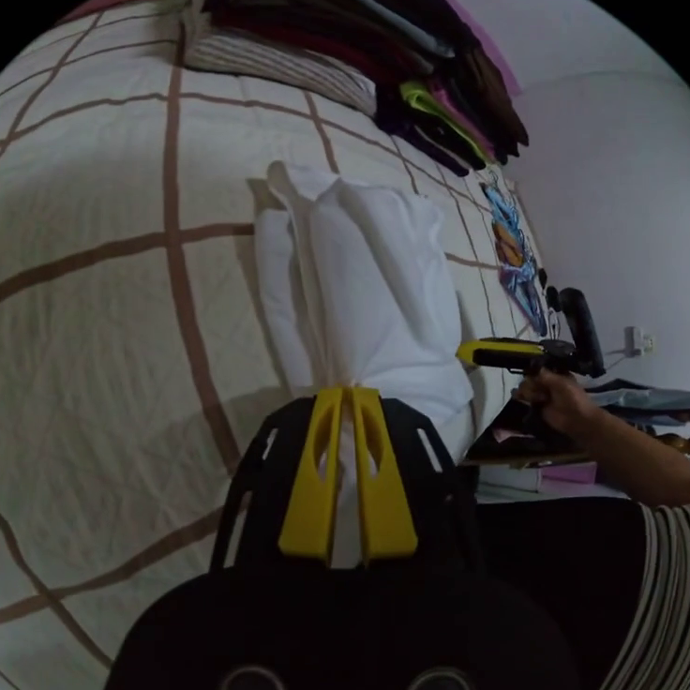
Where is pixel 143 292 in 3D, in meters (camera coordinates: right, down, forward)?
(-0.157, -0.049, 0.173)

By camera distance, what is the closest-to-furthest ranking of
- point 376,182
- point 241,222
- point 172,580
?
point 172,580 < point 241,222 < point 376,182

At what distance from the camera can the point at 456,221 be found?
604 mm

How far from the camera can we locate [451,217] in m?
0.588

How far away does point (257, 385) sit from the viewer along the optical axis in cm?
21.8

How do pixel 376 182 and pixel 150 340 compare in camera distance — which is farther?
pixel 376 182

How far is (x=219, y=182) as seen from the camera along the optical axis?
230mm

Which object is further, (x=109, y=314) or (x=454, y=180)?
(x=454, y=180)

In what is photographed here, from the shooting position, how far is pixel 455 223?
594mm

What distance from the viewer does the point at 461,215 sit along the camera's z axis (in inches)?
25.52

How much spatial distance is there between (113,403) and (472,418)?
0.567m

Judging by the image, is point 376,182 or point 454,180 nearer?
point 376,182

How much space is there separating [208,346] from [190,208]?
0.135m

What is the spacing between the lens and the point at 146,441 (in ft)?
0.500

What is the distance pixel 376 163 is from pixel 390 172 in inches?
1.42

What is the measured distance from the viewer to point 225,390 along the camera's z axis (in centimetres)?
20.0

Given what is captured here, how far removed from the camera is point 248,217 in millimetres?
244

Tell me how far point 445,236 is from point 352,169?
263 mm

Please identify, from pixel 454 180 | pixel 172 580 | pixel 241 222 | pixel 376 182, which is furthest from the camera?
pixel 454 180

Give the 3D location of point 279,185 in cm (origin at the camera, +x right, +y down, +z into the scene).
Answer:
(-6.5, -16.8, 24.7)

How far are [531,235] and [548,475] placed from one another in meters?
1.694

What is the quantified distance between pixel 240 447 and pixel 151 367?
9.7 cm

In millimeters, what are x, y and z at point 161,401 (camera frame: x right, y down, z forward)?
(-138, 37, 167)
